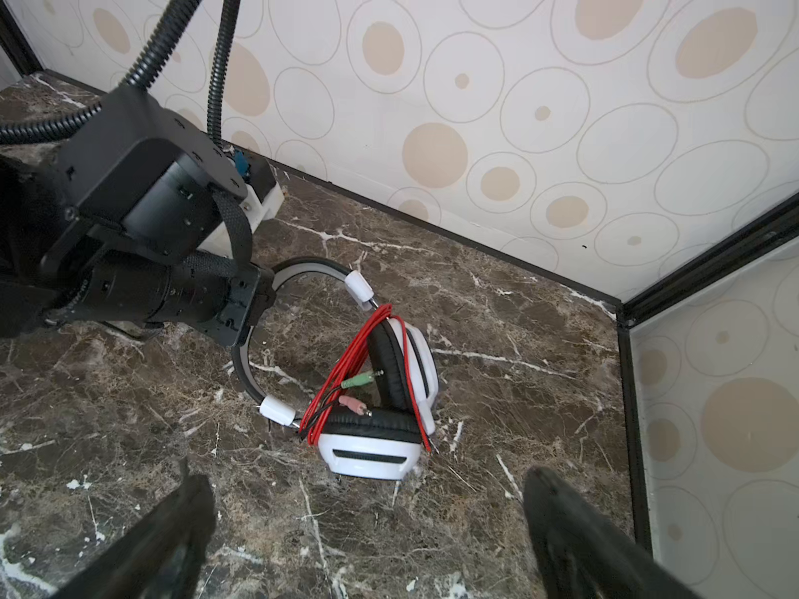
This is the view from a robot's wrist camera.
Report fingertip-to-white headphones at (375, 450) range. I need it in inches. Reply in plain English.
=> About 7.9 in straight-line.
